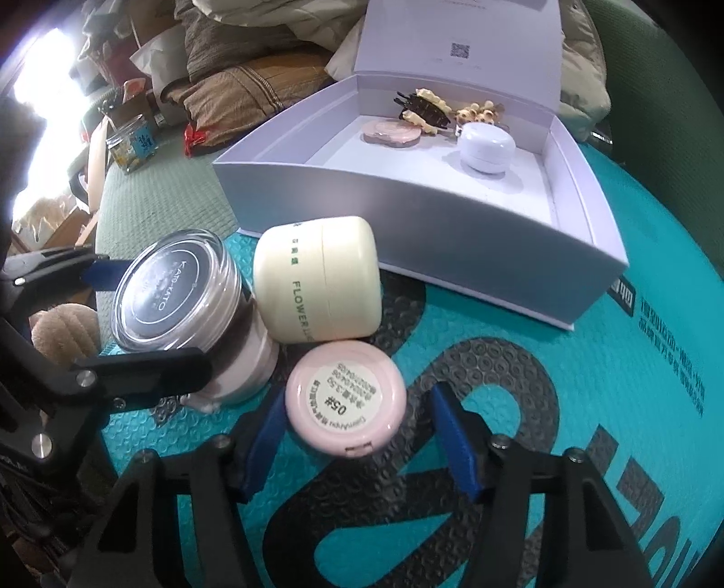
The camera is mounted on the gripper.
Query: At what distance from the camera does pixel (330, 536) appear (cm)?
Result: It's roughly 9.0 cm from the lens.
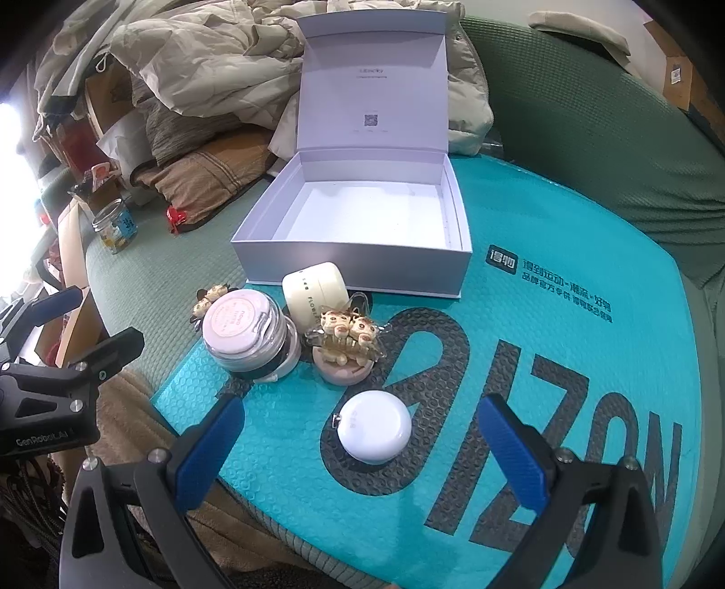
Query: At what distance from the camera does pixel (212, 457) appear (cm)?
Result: It's roughly 7.5 cm from the lens.
